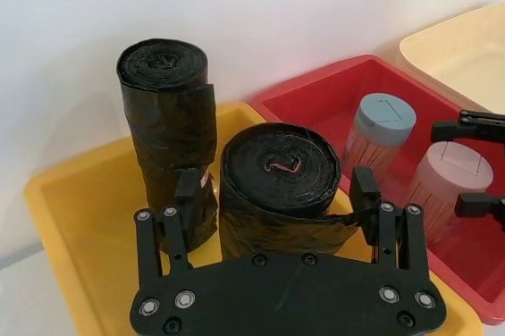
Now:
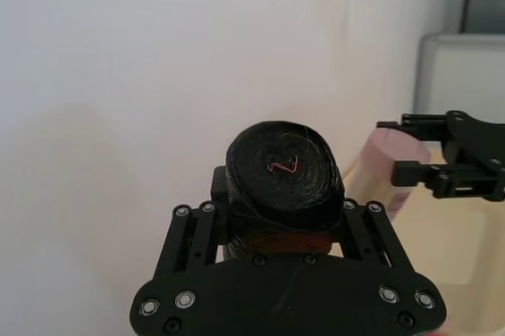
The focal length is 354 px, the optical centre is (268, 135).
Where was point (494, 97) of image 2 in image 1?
out of view
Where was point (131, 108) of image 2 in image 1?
out of view
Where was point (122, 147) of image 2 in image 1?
out of view
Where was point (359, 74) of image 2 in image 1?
out of view
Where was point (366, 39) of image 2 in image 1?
out of view
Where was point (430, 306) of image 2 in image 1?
on the gripper
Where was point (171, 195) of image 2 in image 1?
out of view
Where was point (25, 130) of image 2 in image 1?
out of view
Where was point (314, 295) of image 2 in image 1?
on the gripper
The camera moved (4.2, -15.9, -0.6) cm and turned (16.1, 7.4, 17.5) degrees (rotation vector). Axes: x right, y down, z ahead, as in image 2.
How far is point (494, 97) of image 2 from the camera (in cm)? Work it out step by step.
Same point in image 1: out of view, so can't triangulate
Estimated depth ≈ 79.3 cm
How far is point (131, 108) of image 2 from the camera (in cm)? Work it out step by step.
Same point in image 1: out of view, so can't triangulate
Estimated depth ≈ 24.7 cm
